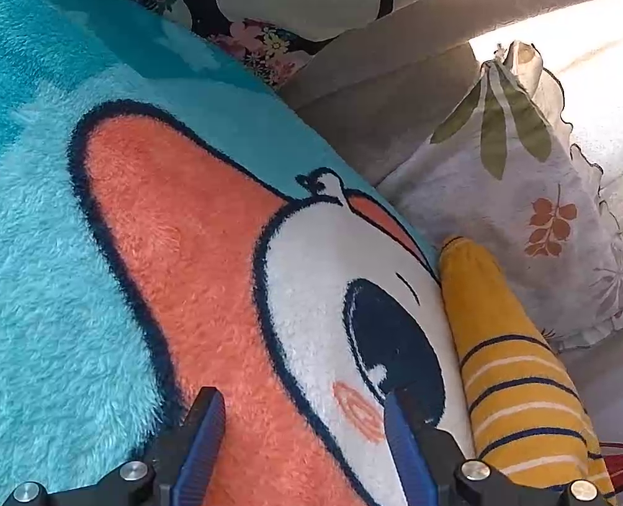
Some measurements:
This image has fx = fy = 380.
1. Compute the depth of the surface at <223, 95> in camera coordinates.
approx. 256 mm
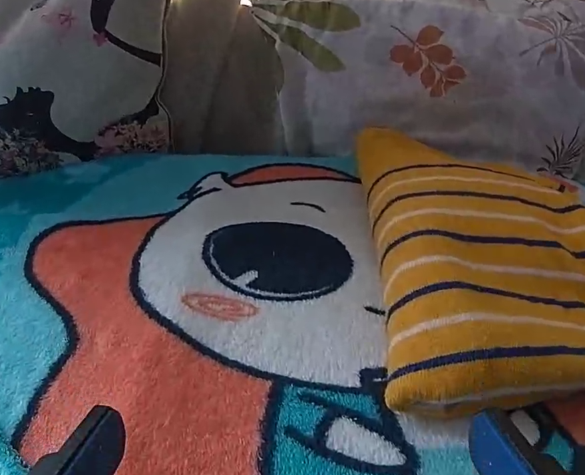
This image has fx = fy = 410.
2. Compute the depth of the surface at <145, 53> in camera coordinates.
approx. 367 mm
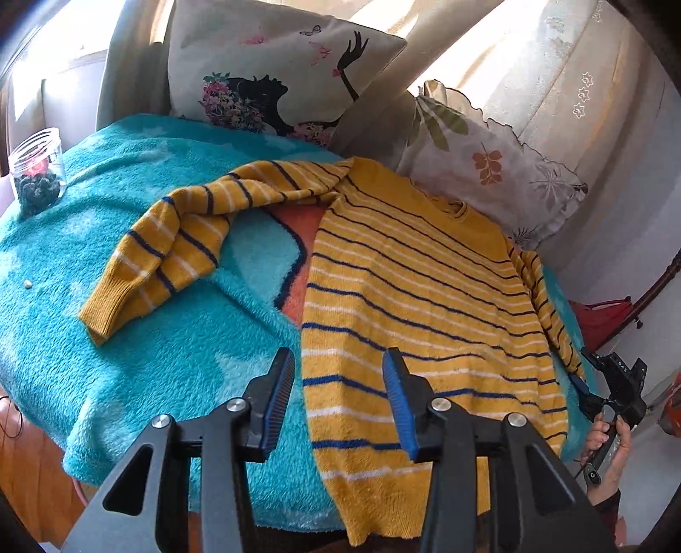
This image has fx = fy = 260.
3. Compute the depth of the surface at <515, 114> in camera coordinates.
approx. 364 mm
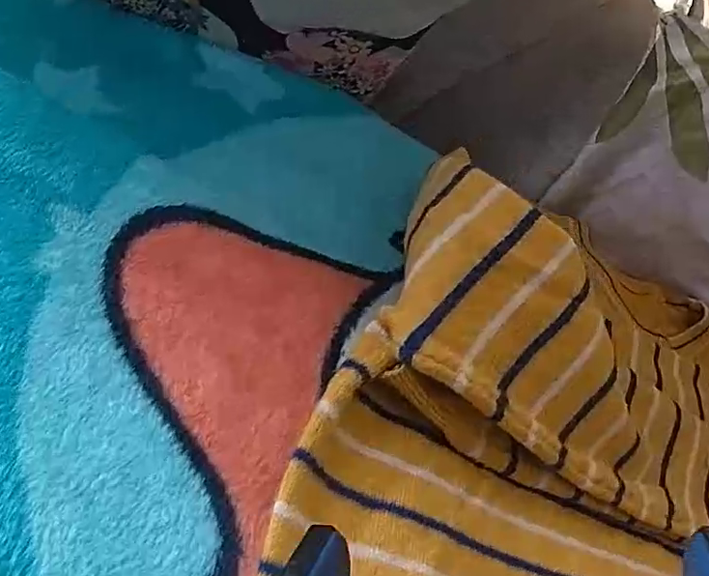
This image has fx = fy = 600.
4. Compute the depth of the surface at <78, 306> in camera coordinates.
approx. 218 mm
